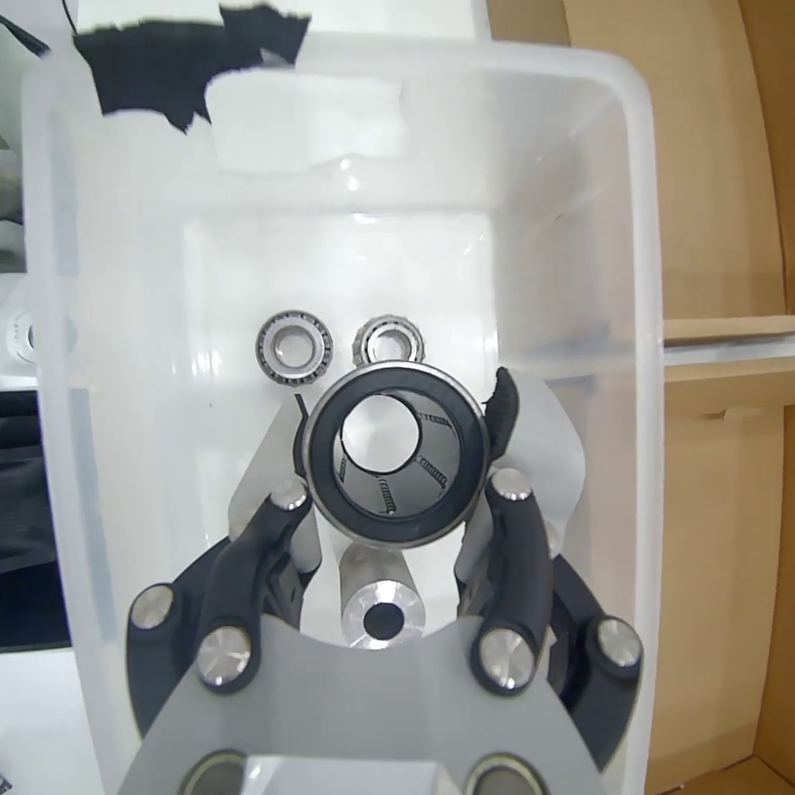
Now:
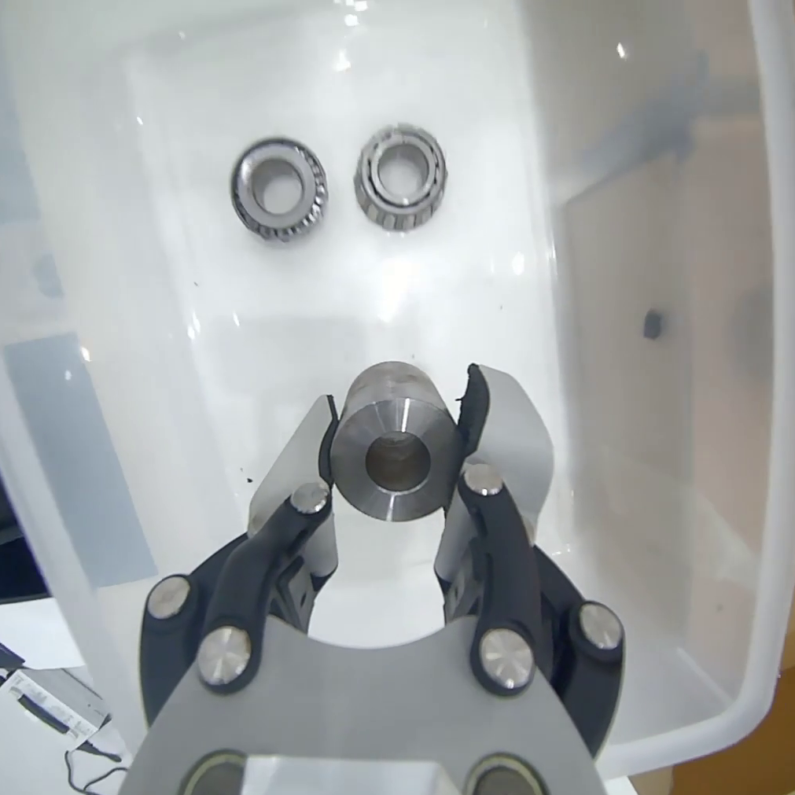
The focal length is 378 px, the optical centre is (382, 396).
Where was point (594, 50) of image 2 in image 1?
[536, 293]
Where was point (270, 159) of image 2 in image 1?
[292, 326]
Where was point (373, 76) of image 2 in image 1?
[378, 271]
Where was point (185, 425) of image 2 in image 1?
[176, 522]
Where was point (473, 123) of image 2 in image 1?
[448, 314]
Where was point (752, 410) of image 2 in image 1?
[620, 578]
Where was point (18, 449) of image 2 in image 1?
[82, 571]
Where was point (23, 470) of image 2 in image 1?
[82, 587]
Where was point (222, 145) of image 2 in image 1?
[253, 303]
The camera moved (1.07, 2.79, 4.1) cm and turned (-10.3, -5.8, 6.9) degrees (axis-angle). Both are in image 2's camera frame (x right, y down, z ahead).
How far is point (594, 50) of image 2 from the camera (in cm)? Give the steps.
Same point in image 1: (536, 293)
Lens distortion: too large to triangulate
Estimated depth ≈ 11.9 cm
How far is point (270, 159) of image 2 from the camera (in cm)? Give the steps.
Same point in image 1: (292, 326)
Lens distortion: small
Corrected for the turn = (292, 326) rotated by (10.3, 5.8, -6.9) degrees = (316, 264)
Disparity in y = 264 - 159 = 105 px
Pixels from centre = 264 - 396 = -132 px
Depth = (focal length · move down - pixels from centre · move ahead) / disparity = (378 · 2.79 - (-132) · 4.1) / 105 = (1054.62 - (-541.2)) / 105 = 1595.82 / 105 = 15.2 cm
